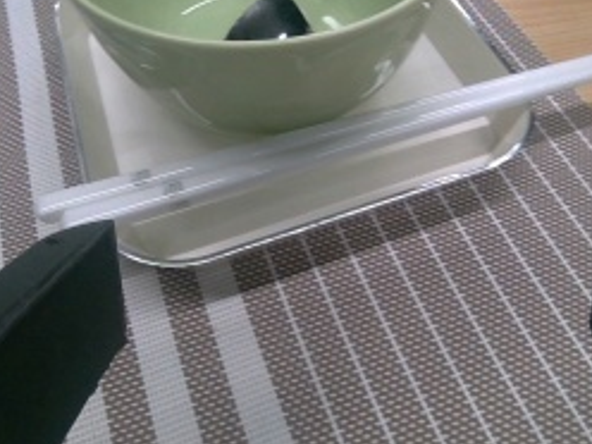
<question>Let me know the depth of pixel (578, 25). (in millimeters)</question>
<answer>From the viewpoint of this photo, pixel (578, 25) is 226mm away.</answer>
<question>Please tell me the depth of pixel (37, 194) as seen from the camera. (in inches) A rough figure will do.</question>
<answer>In this image, the depth of pixel (37, 194) is roughly 7in.</answer>
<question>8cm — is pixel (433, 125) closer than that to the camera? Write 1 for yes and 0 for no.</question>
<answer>0</answer>
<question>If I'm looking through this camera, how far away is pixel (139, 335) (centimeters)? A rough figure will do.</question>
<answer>Seen from the camera, pixel (139, 335) lies at a depth of 16cm.</answer>
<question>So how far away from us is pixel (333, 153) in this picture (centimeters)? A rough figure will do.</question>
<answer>Relative to the camera, pixel (333, 153) sits at a depth of 16cm.</answer>
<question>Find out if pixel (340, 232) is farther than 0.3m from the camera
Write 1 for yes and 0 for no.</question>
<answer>0</answer>
